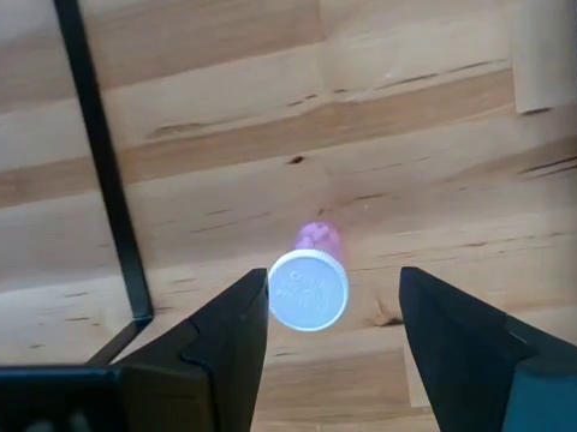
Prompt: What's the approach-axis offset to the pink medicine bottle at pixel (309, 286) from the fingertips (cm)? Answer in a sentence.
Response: The fingertips would draw level with the pink medicine bottle at pixel (309, 286) after a forward move of 1.1 cm.

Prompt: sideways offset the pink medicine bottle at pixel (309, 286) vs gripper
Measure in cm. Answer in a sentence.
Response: The sideways correction needed to align the end effector with the pink medicine bottle at pixel (309, 286) is 0.9 cm left.

